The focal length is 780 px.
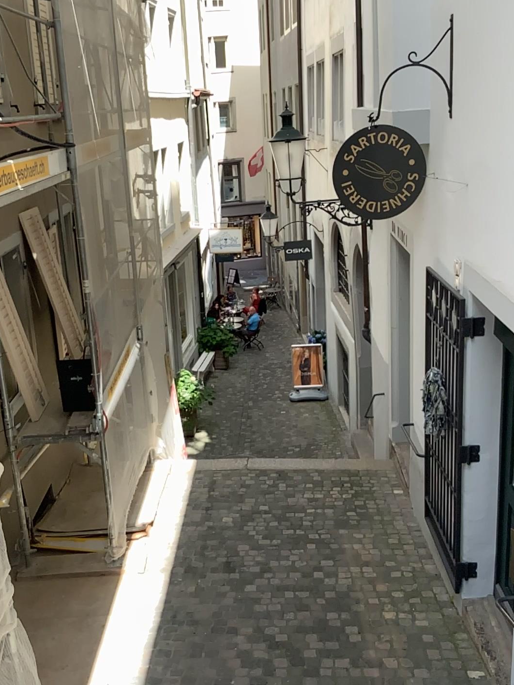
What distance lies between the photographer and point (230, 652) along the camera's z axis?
16.3 ft

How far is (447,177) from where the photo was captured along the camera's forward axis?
4726 millimetres

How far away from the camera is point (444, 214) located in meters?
4.90

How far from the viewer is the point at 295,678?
4.67 metres

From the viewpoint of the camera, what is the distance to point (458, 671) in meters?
4.71

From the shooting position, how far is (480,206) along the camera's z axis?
163 inches

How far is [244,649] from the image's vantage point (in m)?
4.99

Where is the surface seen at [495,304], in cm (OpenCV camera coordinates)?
(129, -21, 422)

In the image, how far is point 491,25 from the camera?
377 cm

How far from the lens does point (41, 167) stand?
4279mm
